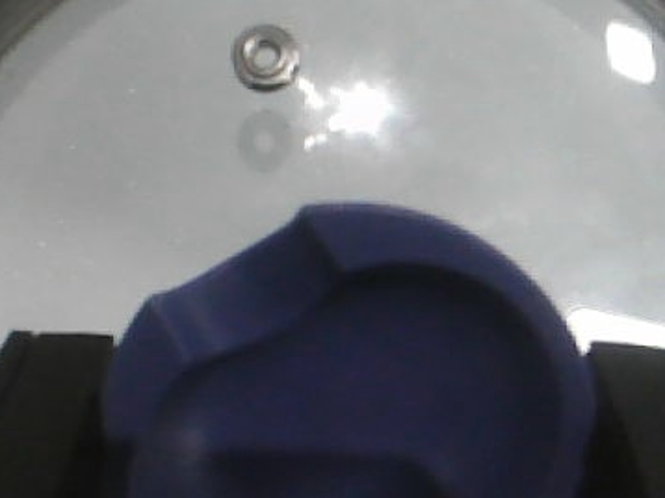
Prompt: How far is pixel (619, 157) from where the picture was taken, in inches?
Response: 6.7 inches.

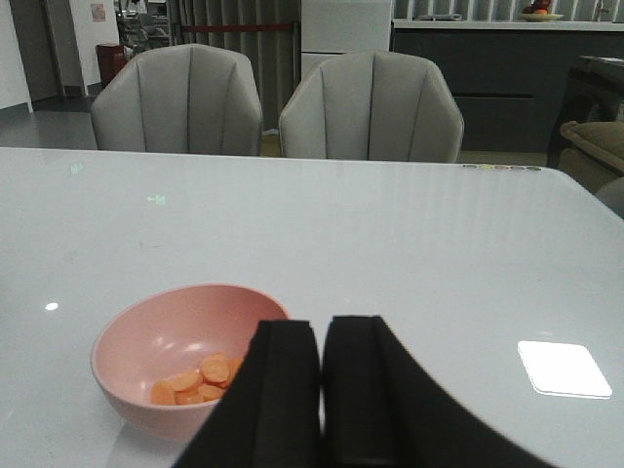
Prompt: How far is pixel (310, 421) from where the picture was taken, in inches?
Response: 3.2 inches.

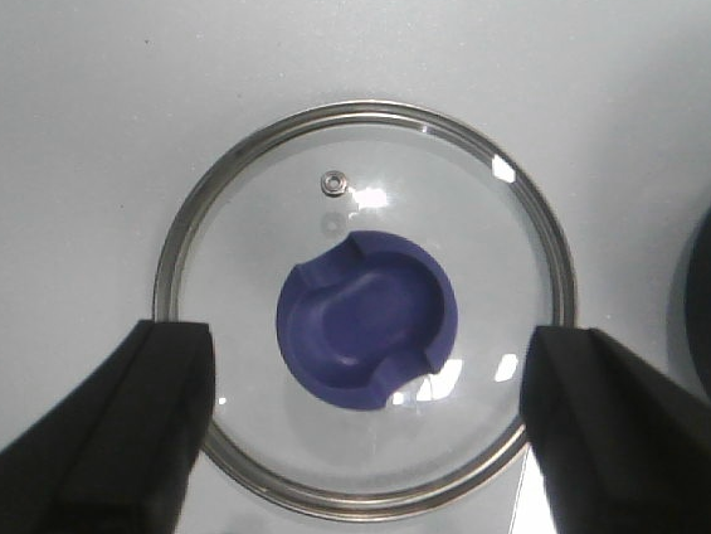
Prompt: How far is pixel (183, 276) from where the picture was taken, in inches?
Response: 10.4 inches.

